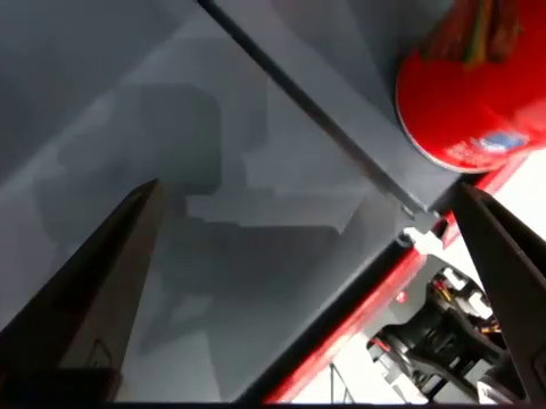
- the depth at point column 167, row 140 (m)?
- approx. 0.161 meters
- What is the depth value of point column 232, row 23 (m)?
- approx. 0.168 meters
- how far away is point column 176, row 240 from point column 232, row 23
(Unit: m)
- approx. 0.099 meters
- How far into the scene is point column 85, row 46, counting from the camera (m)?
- approx. 0.164 meters
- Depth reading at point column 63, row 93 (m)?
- approx. 0.162 meters
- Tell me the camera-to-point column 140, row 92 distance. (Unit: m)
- approx. 0.163 meters
